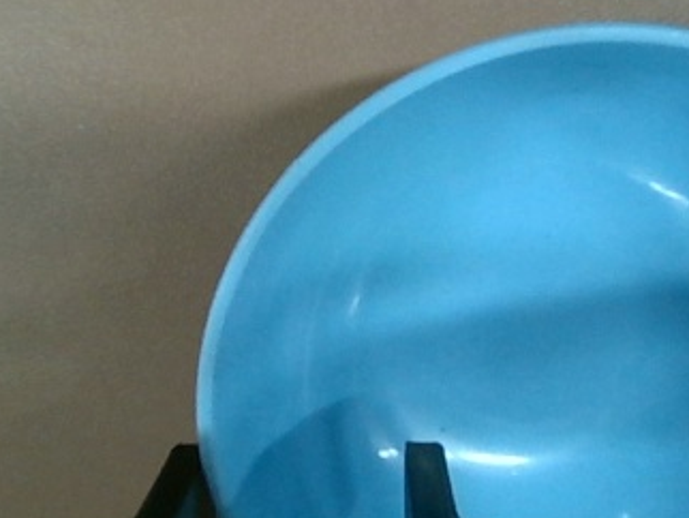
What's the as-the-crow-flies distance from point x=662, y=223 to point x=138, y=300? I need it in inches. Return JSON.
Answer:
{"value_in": 4.6}
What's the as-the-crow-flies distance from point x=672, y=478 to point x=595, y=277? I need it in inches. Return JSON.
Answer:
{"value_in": 1.8}
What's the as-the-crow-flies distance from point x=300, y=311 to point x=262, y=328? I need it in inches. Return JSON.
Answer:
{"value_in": 0.5}
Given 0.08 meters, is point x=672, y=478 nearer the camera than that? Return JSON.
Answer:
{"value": false}
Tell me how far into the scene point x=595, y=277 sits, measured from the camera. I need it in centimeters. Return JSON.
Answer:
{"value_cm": 17.8}
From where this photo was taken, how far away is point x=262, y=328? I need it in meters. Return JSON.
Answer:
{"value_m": 0.156}
